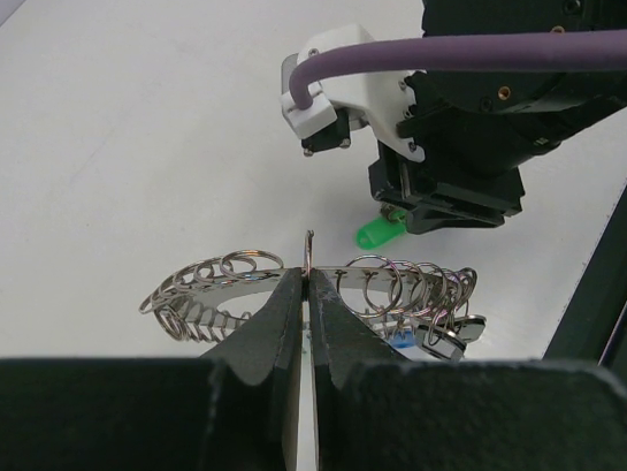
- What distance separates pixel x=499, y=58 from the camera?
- Looks like 10.7 cm.
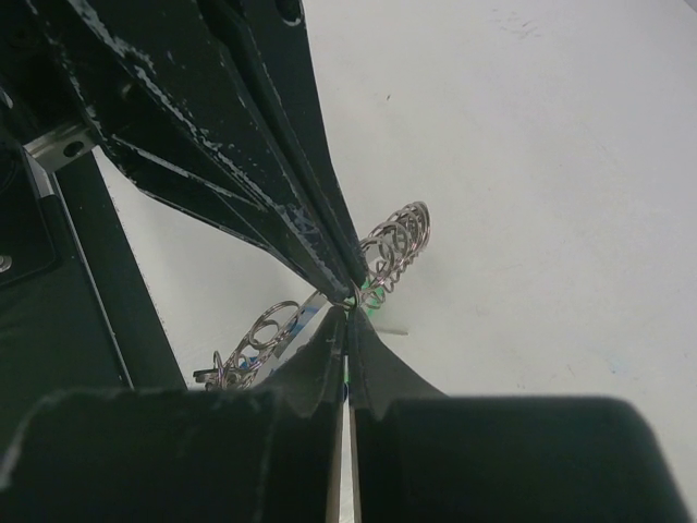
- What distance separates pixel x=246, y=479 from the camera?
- Looks like 3.0 cm.
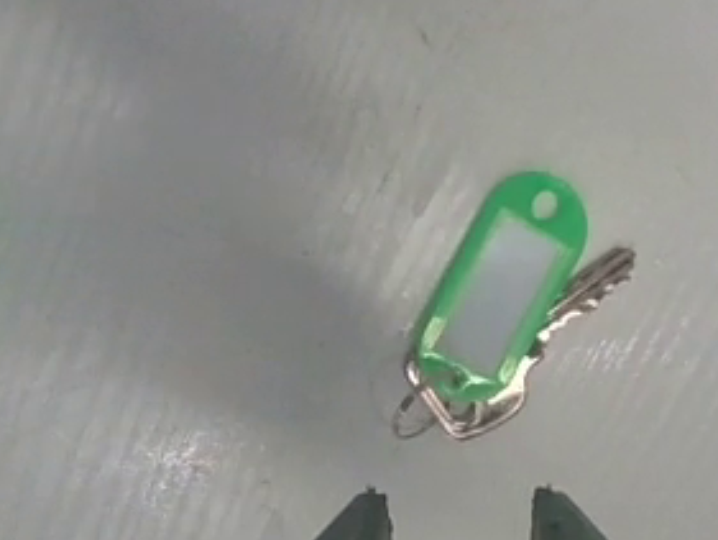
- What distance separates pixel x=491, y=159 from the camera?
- Looks like 19.9 cm.
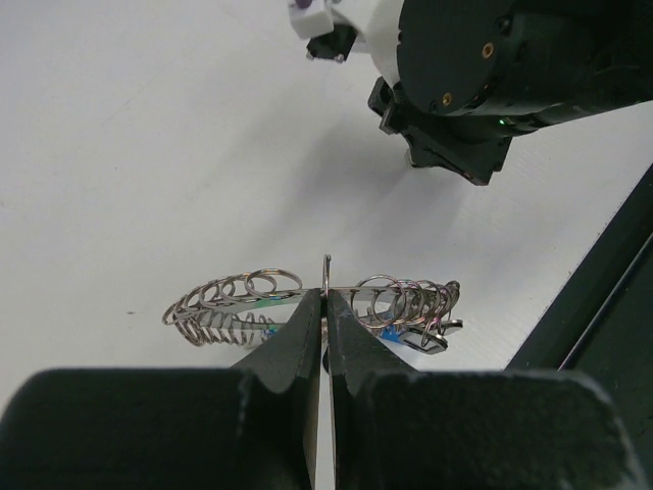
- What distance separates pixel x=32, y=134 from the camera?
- Looks like 41.0 cm.
